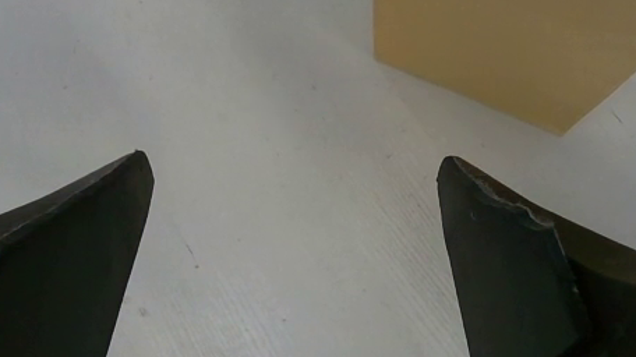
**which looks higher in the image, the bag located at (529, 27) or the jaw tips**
the bag located at (529, 27)

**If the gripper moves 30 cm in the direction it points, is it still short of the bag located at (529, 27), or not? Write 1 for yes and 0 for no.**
0

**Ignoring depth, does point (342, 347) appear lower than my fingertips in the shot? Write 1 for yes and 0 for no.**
1

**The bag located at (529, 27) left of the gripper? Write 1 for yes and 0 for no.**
0

